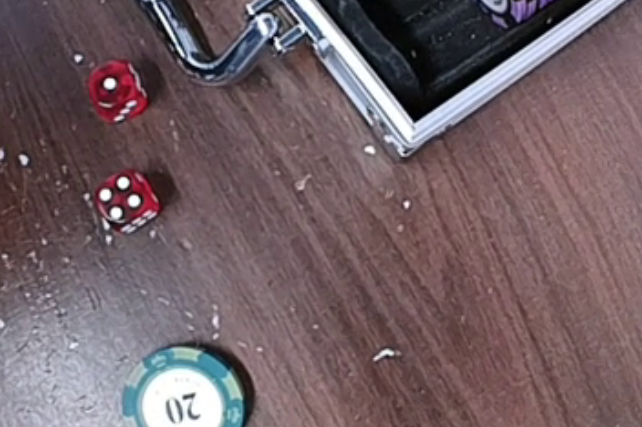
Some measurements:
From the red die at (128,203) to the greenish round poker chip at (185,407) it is 67 mm.
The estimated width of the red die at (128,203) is 18 mm.
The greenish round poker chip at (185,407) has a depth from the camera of 188 mm.
